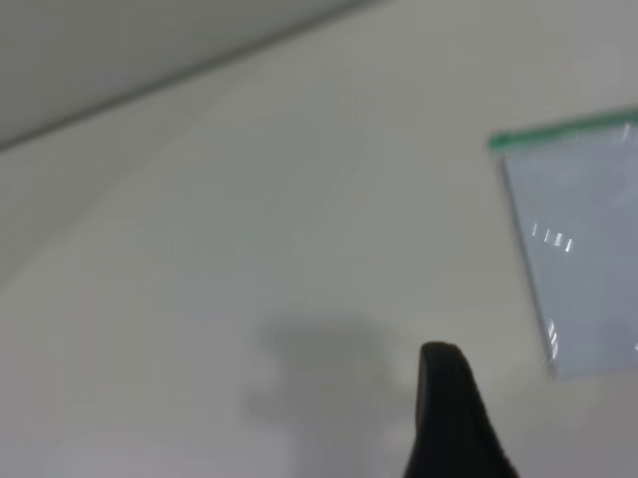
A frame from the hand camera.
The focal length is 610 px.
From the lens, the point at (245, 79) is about 0.645 m away.
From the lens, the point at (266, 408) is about 0.594 m away.
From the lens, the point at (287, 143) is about 0.632 m away.
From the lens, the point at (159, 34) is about 0.584 m away.
